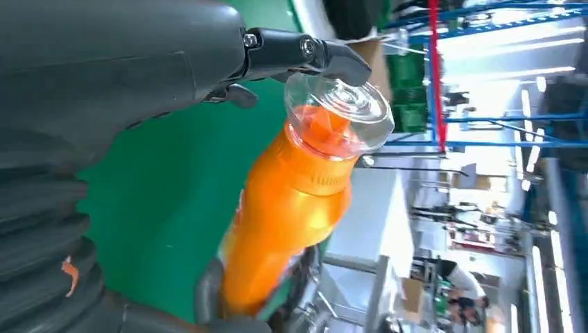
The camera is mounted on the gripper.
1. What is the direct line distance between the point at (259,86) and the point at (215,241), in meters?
0.28 meters
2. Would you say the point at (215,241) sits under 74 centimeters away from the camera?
yes
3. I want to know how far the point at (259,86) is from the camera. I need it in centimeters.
54 centimeters
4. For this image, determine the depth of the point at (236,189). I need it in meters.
0.48 meters
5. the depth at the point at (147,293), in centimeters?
35 centimeters
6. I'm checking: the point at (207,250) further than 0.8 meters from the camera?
no
